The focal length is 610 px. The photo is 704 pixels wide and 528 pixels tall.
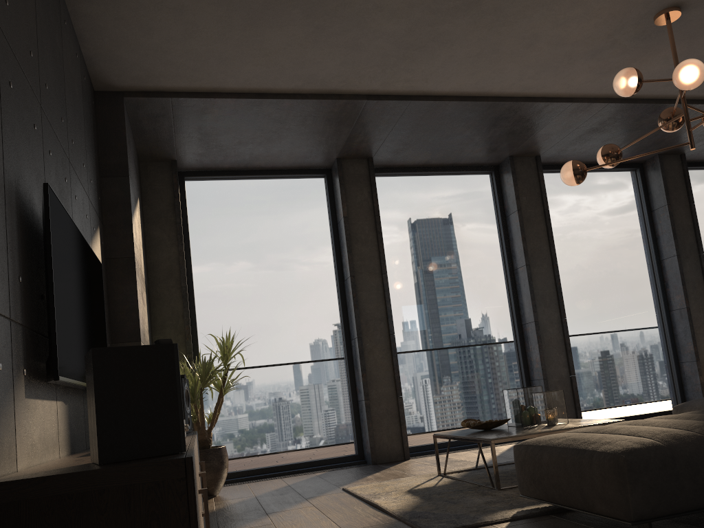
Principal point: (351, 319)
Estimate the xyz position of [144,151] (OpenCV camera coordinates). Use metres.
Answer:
(-1.84, -1.49, 5.39)

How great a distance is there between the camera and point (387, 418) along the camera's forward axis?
19.0ft

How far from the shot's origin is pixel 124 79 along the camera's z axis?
4.30m

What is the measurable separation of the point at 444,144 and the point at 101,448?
16.6 feet

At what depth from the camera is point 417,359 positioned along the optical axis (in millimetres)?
6243

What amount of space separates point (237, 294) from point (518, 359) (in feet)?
9.98

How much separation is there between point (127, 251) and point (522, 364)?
13.7ft

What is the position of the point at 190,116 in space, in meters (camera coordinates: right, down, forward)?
(-1.29, -1.62, 4.85)

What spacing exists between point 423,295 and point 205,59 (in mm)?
3206

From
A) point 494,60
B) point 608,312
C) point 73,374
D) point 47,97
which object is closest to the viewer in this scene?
point 73,374

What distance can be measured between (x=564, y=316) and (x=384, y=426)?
2.28 m

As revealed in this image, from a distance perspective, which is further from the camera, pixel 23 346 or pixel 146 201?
pixel 146 201

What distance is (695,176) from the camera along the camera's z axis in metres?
7.46

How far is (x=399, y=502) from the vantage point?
351cm

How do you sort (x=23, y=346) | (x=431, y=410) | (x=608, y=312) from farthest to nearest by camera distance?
(x=608, y=312)
(x=431, y=410)
(x=23, y=346)

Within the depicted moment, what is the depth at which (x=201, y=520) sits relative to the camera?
2.43 metres

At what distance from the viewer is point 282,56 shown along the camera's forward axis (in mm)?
4240

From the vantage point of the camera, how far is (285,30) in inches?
156

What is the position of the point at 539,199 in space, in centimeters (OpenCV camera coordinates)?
(203, -130, 656)

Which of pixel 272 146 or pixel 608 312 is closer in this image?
pixel 272 146

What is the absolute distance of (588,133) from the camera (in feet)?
20.1

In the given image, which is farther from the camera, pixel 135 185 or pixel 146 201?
pixel 146 201

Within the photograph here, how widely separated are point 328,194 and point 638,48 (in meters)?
3.01
